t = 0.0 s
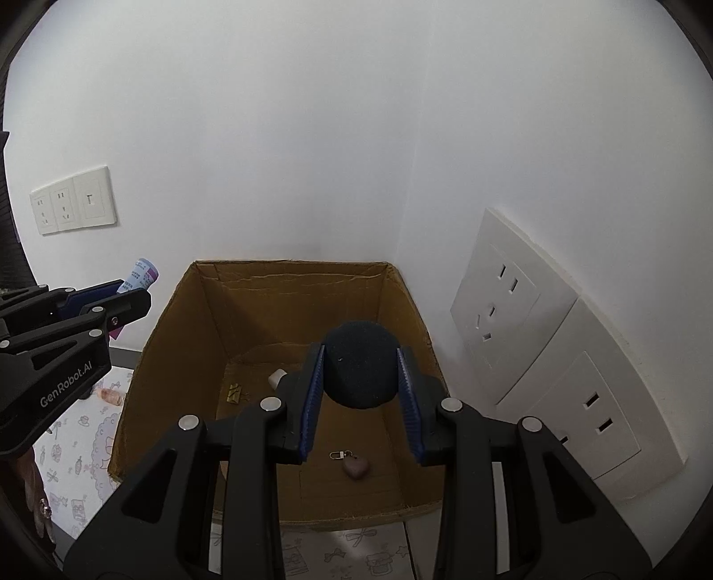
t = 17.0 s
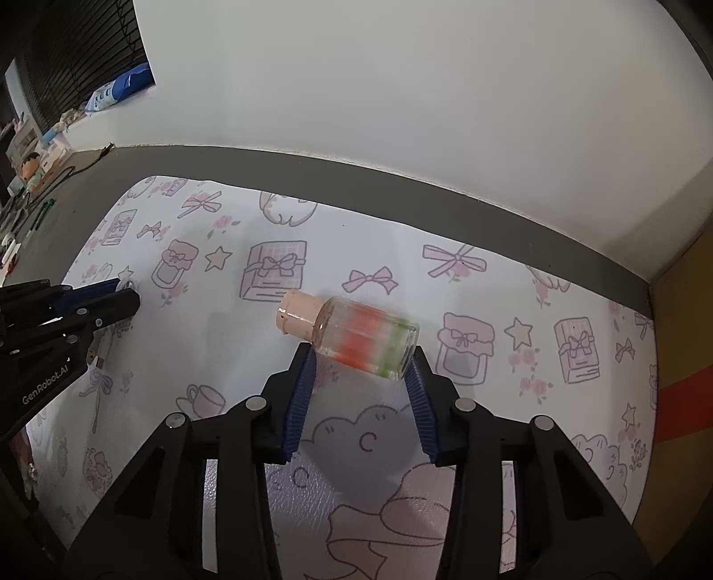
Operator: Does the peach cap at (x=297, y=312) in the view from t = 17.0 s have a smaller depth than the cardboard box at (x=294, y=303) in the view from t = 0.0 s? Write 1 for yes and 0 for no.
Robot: 1
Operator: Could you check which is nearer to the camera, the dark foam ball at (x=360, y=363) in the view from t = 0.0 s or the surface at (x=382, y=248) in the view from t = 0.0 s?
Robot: The dark foam ball at (x=360, y=363) in the view from t = 0.0 s
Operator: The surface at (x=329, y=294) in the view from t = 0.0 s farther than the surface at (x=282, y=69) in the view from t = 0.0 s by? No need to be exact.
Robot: About 0.16 meters
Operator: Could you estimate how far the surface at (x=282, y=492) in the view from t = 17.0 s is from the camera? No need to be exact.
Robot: About 0.09 meters
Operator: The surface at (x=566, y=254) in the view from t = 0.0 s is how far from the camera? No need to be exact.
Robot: About 0.10 meters
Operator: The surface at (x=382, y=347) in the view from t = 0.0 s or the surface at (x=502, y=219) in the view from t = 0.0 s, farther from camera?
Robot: The surface at (x=502, y=219) in the view from t = 0.0 s
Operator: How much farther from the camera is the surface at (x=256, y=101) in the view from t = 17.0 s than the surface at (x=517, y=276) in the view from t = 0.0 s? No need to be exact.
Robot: 0.05 meters
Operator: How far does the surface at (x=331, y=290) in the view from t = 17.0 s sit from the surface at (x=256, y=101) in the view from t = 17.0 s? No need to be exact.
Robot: About 0.16 meters
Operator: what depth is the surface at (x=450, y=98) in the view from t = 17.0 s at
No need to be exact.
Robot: About 0.13 meters
